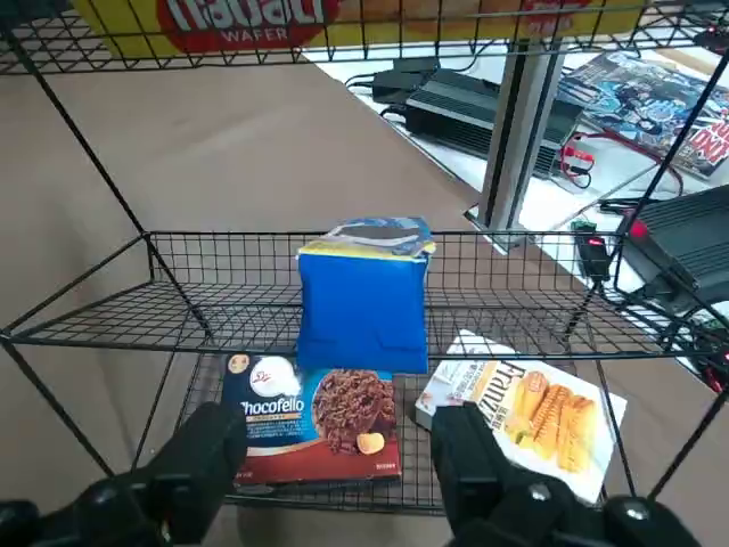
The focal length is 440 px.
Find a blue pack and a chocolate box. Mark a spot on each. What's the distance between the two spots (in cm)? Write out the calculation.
Blue pack: pixel (362, 270), depth ≈ 18.4 cm
Chocolate box: pixel (320, 424), depth ≈ 37.1 cm
Gap across the image ≈ 13.2 cm
Depth gap = 37.1 - 18.4 = 18.7 cm
Straight-line distance = √(gap across the image² + depth gap²) = √(13.2² + 18.7²) = 22.9 cm
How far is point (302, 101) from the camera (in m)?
0.808
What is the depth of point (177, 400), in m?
0.460
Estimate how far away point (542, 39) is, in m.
0.158
